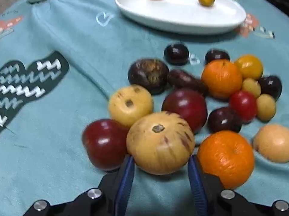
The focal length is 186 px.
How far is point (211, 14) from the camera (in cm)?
33.1
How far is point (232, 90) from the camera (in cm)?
17.9
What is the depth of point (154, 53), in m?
0.240
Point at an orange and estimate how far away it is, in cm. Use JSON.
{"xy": [225, 159], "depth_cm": 11.7}
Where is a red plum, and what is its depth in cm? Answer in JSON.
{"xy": [105, 144], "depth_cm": 12.2}
